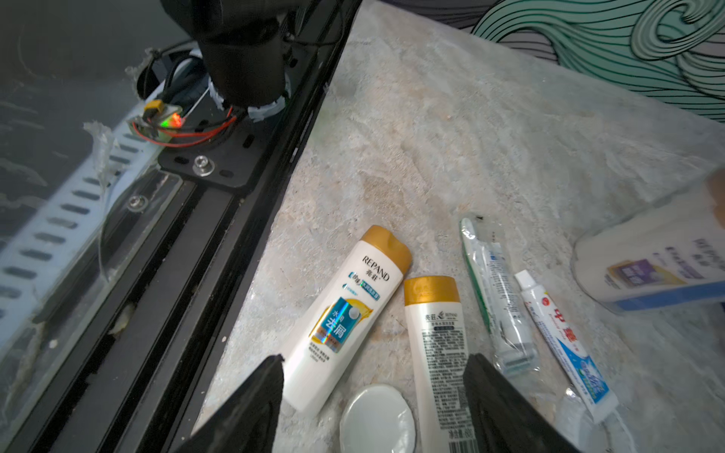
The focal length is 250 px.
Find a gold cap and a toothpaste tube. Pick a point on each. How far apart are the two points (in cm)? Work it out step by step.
Gold cap: pixel (376, 236), depth ≈ 20.2 cm
Toothpaste tube: pixel (600, 398), depth ≈ 19.0 cm
Difference in the image plane ≈ 20.2 cm
Depth difference = 20.2 - 19.0 = 1.2 cm
Straight-line distance = sqrt(difference in the image plane^2 + depth difference^2) = sqrt(20.2^2 + 1.2^2) = 20.2 cm
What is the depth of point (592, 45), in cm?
42.1
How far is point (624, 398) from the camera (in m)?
0.207
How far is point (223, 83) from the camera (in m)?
0.213
